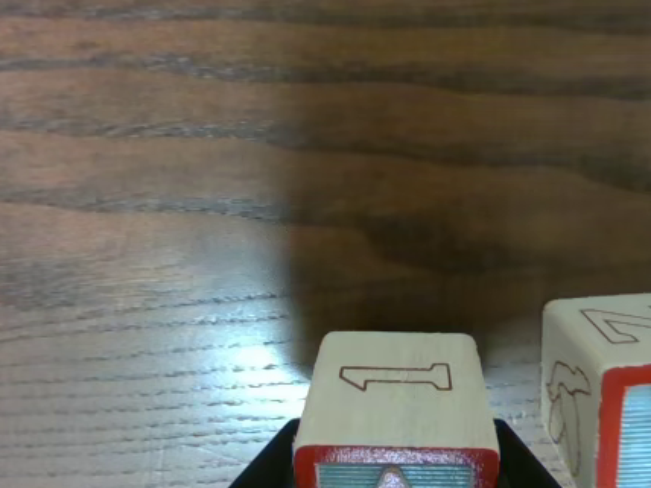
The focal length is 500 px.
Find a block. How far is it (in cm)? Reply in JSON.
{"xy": [396, 446], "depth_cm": 6.8}
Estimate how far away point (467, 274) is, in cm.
10.3
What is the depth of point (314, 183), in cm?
9.8
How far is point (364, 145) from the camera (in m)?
0.10
